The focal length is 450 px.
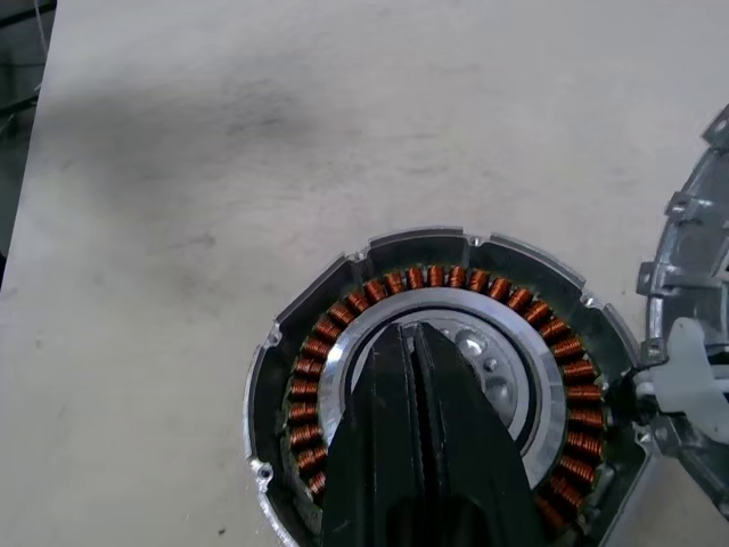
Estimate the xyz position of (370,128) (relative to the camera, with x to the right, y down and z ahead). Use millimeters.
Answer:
(5, -70, 218)

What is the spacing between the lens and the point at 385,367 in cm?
8.0

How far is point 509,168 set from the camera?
0.629ft

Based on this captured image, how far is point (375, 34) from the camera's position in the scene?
26.0cm

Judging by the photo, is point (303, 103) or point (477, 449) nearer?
point (477, 449)

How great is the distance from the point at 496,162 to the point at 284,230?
0.10 metres

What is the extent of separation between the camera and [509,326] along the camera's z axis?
3.98 inches

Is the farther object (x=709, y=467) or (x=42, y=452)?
(x=42, y=452)

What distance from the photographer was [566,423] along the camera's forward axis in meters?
0.09

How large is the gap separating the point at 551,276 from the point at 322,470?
0.07m

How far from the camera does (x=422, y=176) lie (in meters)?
0.20

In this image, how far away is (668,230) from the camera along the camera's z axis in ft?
0.34

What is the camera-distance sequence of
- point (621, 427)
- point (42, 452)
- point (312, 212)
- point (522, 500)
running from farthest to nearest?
point (312, 212), point (42, 452), point (621, 427), point (522, 500)

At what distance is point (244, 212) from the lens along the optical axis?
0.20 m

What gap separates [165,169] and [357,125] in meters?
0.10

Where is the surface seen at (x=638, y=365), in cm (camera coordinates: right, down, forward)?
(6.3, 2.1, 10.1)

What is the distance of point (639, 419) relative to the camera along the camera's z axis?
0.10 m

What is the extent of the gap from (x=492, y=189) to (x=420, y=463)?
143 millimetres

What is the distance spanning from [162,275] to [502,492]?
0.532ft

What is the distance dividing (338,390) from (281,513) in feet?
0.09

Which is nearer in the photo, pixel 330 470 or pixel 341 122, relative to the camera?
pixel 330 470

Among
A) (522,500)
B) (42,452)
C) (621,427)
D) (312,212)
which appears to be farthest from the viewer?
(312,212)

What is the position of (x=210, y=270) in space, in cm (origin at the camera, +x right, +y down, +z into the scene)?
(-6.0, -0.1, 18.3)
